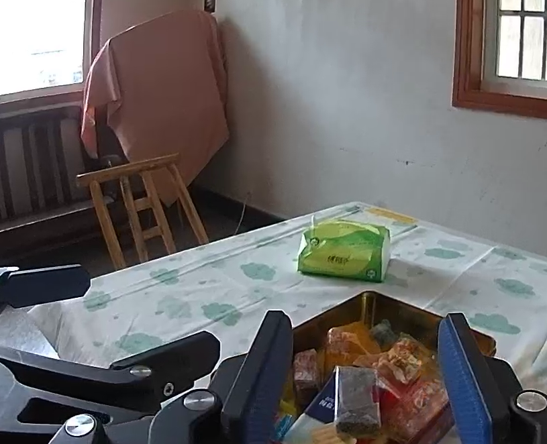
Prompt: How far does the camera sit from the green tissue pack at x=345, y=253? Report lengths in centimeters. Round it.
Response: 62 cm or so.

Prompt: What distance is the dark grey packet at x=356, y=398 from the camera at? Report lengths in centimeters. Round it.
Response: About 31 cm.

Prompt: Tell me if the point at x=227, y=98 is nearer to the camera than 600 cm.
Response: Yes.

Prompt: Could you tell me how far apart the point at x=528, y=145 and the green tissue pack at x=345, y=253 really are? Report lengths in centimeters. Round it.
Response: They're about 96 cm apart.

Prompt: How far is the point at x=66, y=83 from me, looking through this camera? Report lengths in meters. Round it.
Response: I'd say 2.65 m.

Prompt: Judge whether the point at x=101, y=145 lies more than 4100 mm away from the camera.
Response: No.

